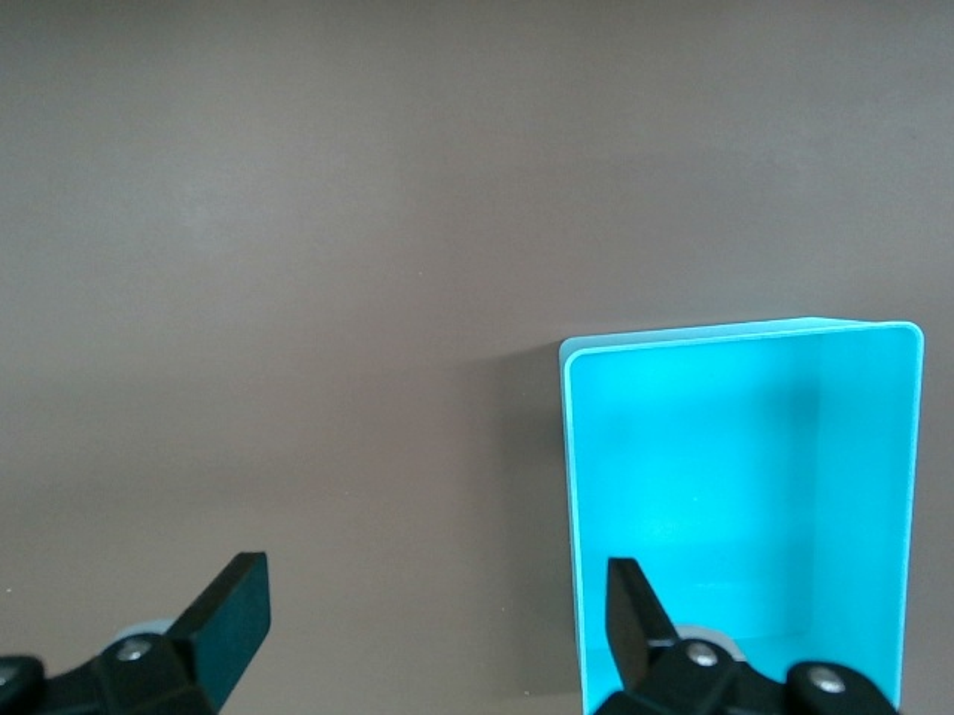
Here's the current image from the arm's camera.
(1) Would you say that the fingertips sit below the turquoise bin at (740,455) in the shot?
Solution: Yes.
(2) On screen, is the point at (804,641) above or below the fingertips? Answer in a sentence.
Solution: The point at (804,641) appears below the fingertips in the image.
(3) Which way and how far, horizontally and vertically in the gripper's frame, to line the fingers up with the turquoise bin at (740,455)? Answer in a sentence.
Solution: In gripper coordinates, pointing the fingers straight at the turquoise bin at (740,455) calls for a shift of 24.3 centimetres right and 6.4 centimetres down.
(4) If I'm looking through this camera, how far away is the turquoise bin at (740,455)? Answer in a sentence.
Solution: Along the camera's viewing axis, the turquoise bin is 50.6 centimetres out.
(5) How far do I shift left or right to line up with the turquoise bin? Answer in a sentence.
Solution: The TCP must translate sideways to align with the turquoise bin, by 24.3 centimetres right.
